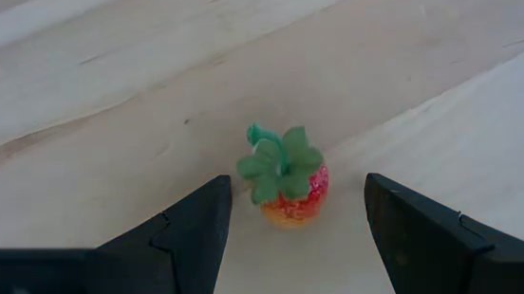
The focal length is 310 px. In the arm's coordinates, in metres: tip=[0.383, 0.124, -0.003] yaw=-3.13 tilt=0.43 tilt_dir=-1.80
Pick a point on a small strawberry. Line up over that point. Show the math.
Small strawberry: pixel (285, 170)
Spot straight below the gripper: (290, 187)
Error right in the picture ~ -0.004 m
Error up in the picture ~ 0.006 m
Picture right, in the arm's axes = (cos(yaw), sin(yaw)) = (cos(-3.13), sin(-3.13)) = (-1.000, -0.012)
Picture up, in the arm's axes = (-sin(yaw), cos(yaw)) = (0.012, -1.000)
Move = error right * picture right + error up * picture up = -0.004 * (-1.000, -0.012) + 0.006 * (0.012, -1.000) = (0.004, -0.006) m
Goal = tip + move = (0.383, 0.124) + (0.004, -0.006) = (0.387, 0.118) m
Length of the move = sqrt(0.004**2 + (-0.006)**2) = 0.007 m
Lined up before the move (within 0.02 m)? 0.007 < 0.02, so yes
